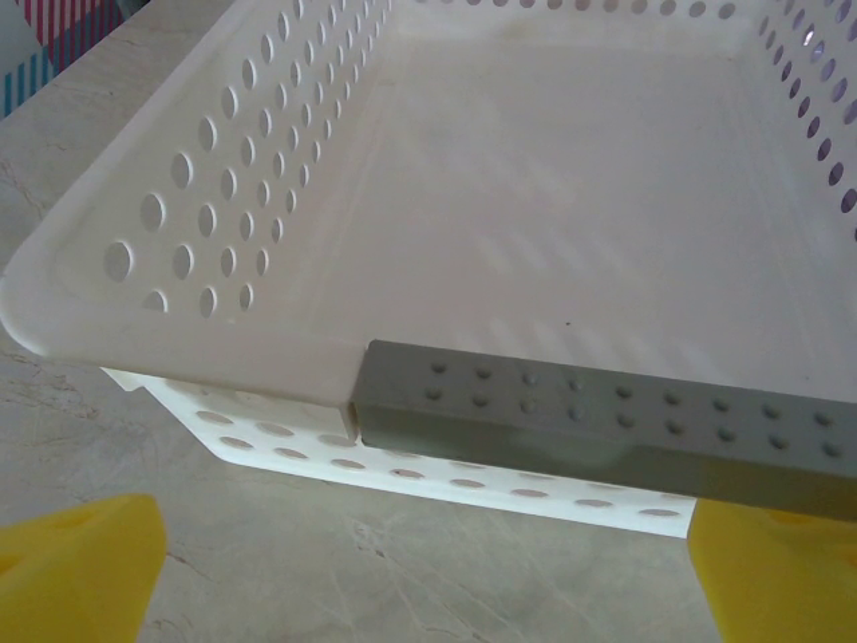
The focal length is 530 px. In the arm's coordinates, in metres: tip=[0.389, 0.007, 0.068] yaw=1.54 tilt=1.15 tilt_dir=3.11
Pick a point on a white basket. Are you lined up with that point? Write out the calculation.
White basket: at (608, 184)
Going straight down, the gripper lands at: (425, 522)
Offset right in the image ≈ 0.079 m
Offset up in the image ≈ 0.155 m
Image right, in the arm's axes = (cos(yaw), sin(yaw)) = (cos(1.54), sin(1.54)) = (0.031, 1.000)
Image up, in the arm's axes = (-sin(yaw), cos(yaw)) = (-1.000, 0.031)
Move = offset right × image right + offset up × image up = 0.079 × (0.031, 1.000) + 0.155 × (-1.000, 0.031) = (-0.153, 0.084) m
Target = tip + move = (0.389, 0.007) + (-0.153, 0.084) = (0.236, 0.091) m
Distance to move = √((-0.153)² + 0.084²) = 0.175 m
Lined up (within 0.02 m)? 0.175 ≥ 0.02, so no
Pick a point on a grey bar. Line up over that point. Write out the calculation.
Grey bar: at (659, 434)
Going straight down, the gripper lands at: (425, 522)
Offset right in the image ≈ 0.031 m
Offset up in the image ≈ 0.000 m
Image right, in the arm's axes = (cos(yaw), sin(yaw)) = (cos(1.54), sin(1.54)) = (0.031, 1.000)
Image up, in the arm's axes = (-sin(yaw), cos(yaw)) = (-1.000, 0.031)
Move = offset right × image right + offset up × image up = 0.031 × (0.031, 1.000) + 0.000 × (-1.000, 0.031) = (0.001, 0.031) m
Target = tip + move = (0.389, 0.007) + (0.001, 0.031) = (0.390, 0.038) m
Distance to move = √(0.001² + 0.031²) = 0.031 m
Lined up before the move (within 0.02 m)? 0.031 ≥ 0.02, so no
